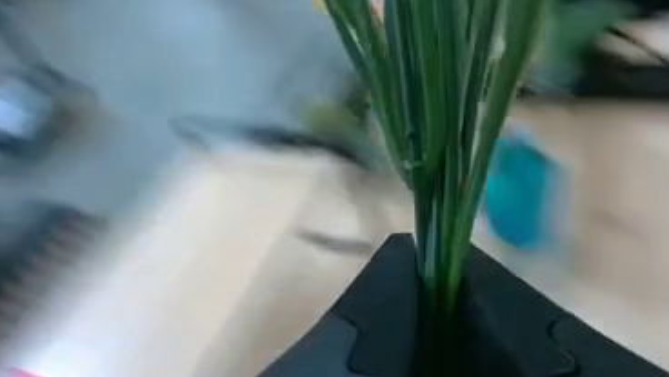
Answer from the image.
Is it point (339,268) or point (508,332) that's closer to the camera?
=> point (508,332)
Okay, point (111,254) versus point (409,294): which one's closer to the camera?
=> point (409,294)
So how far is point (637,337) from point (111,254)? (in inches)
=> 24.6
What depth would a depth sensor at the camera report for point (351,370)? (in inches)
=> 2.4
Is the camera closer to point (637,337) than to point (264,270)?
=> Yes
